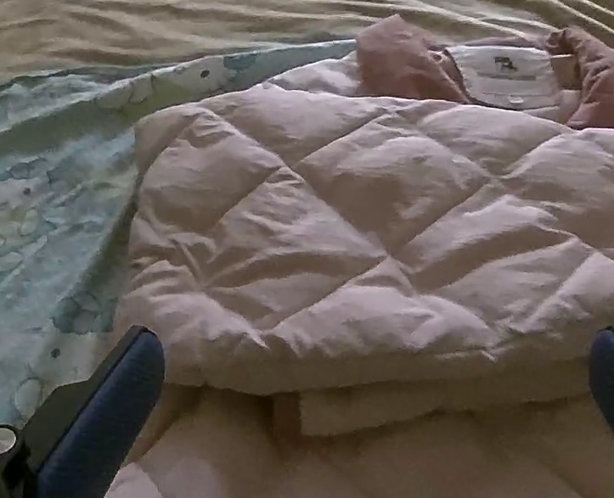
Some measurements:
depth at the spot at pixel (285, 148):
28.0 centimetres
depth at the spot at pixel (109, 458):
8.9 centimetres
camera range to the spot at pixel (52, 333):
28.7 centimetres
